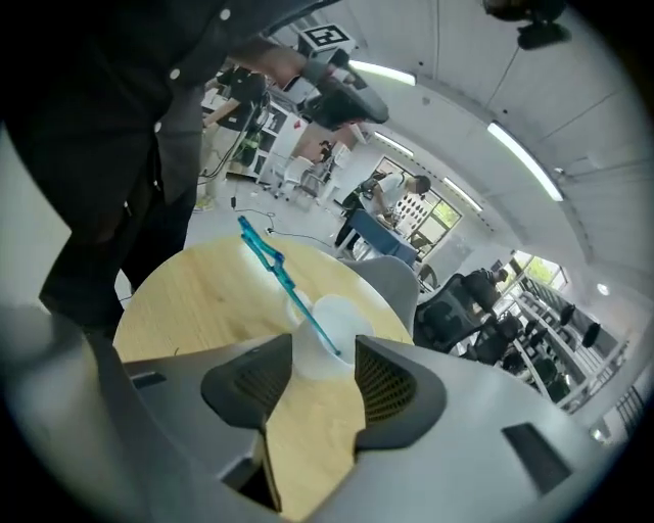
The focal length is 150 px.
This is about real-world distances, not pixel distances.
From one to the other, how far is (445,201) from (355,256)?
4.476 meters

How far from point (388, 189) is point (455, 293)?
1393mm

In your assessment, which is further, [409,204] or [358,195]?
[409,204]

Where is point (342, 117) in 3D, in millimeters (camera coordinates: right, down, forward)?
(26, -226, 194)

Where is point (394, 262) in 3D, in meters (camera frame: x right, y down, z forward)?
(0.357, 0.011, 0.767)

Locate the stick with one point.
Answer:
[283,276]

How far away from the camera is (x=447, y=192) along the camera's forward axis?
13.717ft

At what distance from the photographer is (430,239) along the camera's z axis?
16.174 ft

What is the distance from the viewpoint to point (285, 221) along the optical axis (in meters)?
2.360

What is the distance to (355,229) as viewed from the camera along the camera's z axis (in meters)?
1.785

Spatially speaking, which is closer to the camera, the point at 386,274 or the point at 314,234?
the point at 386,274

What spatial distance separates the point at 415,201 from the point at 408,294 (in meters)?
5.604

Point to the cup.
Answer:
(330, 333)

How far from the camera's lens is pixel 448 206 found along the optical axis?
4.365 meters

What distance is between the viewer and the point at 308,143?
3.477 m

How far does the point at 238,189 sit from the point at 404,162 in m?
5.313

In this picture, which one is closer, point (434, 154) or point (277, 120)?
point (277, 120)

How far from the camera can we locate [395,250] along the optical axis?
1.429m

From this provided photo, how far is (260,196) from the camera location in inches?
99.39
